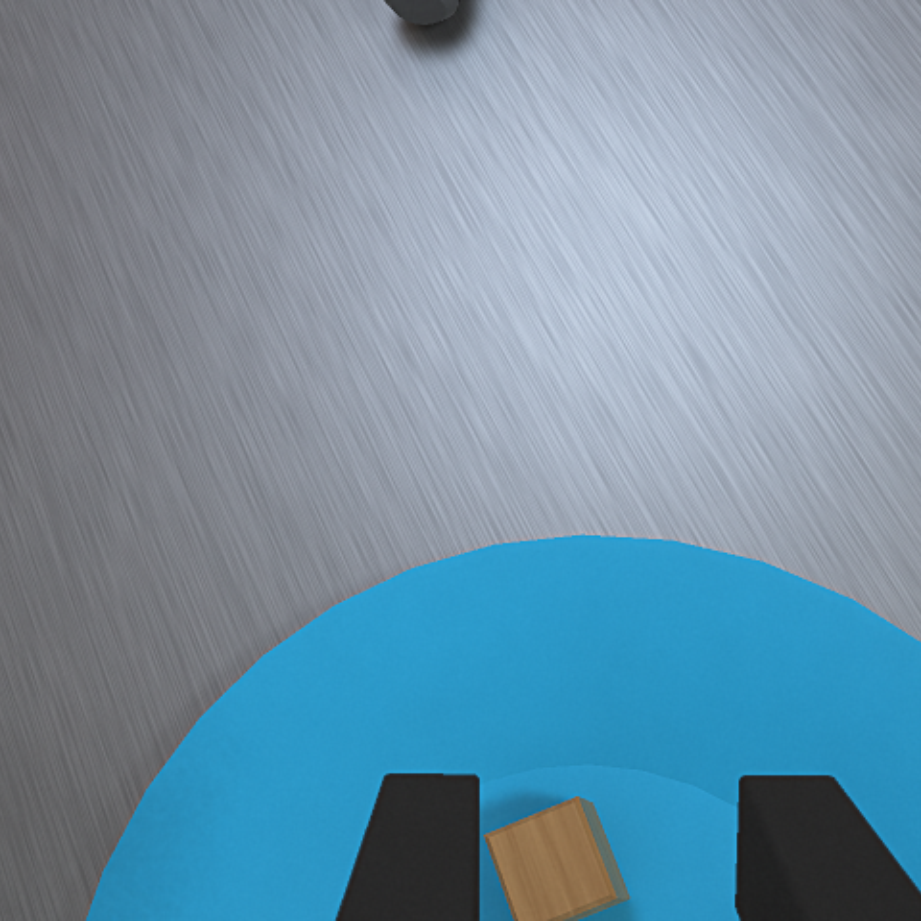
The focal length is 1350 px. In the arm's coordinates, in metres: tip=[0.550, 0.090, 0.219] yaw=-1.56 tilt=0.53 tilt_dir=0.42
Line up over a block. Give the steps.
Block: at (557, 864)
Spot straight below the gripper: (741, 881)
Offset right in the image ~ -0.036 m
Offset up in the image ~ 0.003 m
Image right, in the arm's axes = (cos(yaw), sin(yaw)) = (cos(-1.56), sin(-1.56)) = (0.011, -1.000)
Image up, in the arm's axes = (-sin(yaw), cos(yaw)) = (1.000, 0.011)
Move = offset right * image right + offset up * image up = -0.036 * (0.011, -1.000) + 0.003 * (1.000, 0.011) = (0.003, 0.036) m
Target = tip + move = (0.550, 0.090) + (0.003, 0.036) = (0.553, 0.126) m
Length of the move = sqrt(0.003**2 + 0.036**2) = 0.036 m
Lined up before the move (within 0.02 m)? 0.036 >= 0.02, so no
